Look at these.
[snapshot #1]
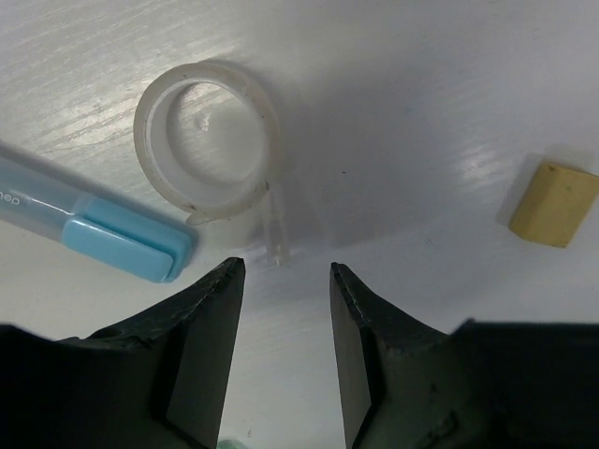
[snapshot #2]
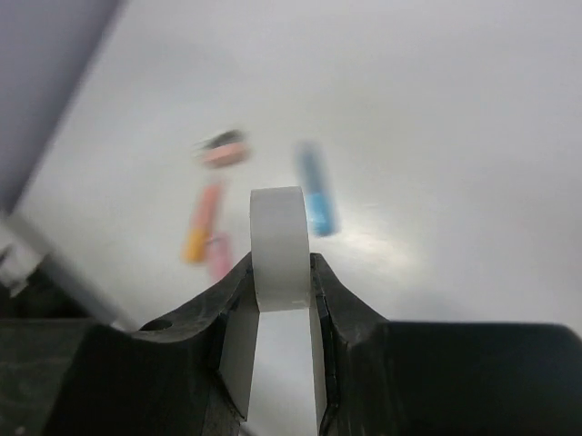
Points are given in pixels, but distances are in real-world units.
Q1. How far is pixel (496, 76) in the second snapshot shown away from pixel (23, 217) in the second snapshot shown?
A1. about 770 mm

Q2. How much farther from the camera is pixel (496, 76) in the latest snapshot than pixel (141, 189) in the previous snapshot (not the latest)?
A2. 214 mm

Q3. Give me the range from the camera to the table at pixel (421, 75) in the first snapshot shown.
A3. about 134 mm

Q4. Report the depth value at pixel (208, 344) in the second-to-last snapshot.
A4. about 97 mm

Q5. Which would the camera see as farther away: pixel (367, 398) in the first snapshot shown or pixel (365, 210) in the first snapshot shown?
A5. pixel (365, 210) in the first snapshot shown

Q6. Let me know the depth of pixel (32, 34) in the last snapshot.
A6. about 620 mm

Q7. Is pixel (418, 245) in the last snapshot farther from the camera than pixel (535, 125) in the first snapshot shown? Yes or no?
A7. yes

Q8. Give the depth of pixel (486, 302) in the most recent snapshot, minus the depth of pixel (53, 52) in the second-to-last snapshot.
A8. 196 mm

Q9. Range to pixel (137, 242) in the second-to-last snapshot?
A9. about 140 mm

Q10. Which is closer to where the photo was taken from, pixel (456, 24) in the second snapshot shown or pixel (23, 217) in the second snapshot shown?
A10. pixel (456, 24) in the second snapshot shown

